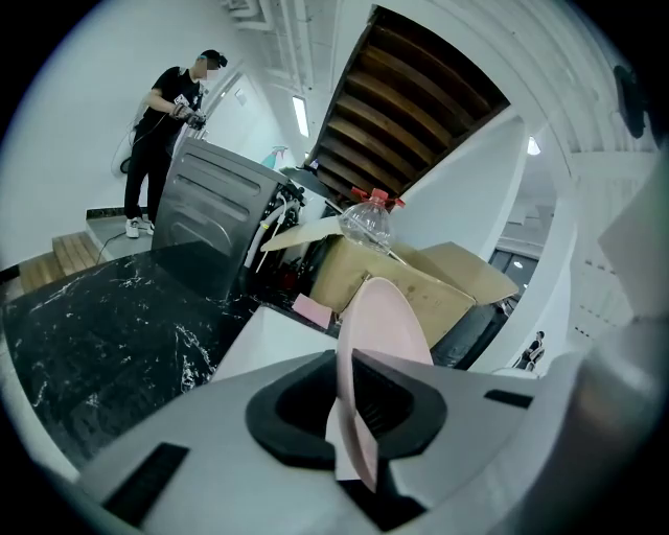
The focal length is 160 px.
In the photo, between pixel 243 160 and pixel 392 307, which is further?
pixel 243 160

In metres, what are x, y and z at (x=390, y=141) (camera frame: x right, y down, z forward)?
(0.571, -1.384, 1.366)

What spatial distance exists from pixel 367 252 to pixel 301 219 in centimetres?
92.5

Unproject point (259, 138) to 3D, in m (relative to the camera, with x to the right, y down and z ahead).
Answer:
(-1.332, -2.289, 2.094)

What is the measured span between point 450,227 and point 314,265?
1.18m

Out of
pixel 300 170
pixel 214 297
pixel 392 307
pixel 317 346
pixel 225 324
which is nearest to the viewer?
pixel 392 307

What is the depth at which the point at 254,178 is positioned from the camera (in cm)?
46.3

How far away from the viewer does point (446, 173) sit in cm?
131.5

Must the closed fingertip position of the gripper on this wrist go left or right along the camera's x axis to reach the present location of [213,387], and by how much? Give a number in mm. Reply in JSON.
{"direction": "left", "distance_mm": 63}

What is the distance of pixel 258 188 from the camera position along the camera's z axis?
0.48 metres

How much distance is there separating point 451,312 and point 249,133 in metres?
3.23

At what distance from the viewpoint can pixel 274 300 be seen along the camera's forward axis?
0.37m

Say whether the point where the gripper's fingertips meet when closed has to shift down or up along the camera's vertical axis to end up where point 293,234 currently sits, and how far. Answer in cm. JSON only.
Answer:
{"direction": "up", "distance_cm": 17.3}

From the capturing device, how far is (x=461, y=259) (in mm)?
734

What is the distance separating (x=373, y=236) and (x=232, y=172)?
0.56 meters

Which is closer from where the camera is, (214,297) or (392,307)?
(392,307)

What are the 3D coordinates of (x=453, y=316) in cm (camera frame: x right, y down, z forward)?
(43.0, 16.9, 49.8)

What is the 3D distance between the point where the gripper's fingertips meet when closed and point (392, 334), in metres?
0.09

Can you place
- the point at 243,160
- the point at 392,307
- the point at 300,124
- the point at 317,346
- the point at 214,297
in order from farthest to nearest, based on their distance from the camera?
the point at 300,124 → the point at 243,160 → the point at 317,346 → the point at 214,297 → the point at 392,307

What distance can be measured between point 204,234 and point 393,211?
91.96 inches

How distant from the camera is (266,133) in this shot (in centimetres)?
213.7

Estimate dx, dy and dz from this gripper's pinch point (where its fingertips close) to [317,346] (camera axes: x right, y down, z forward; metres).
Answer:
(-0.057, 0.135, 0.259)

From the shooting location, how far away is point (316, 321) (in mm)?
386

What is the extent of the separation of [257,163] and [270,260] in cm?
44.7

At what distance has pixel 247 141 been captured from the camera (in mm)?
1902

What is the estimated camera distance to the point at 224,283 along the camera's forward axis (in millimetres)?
309

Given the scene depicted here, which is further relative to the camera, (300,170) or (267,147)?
(267,147)
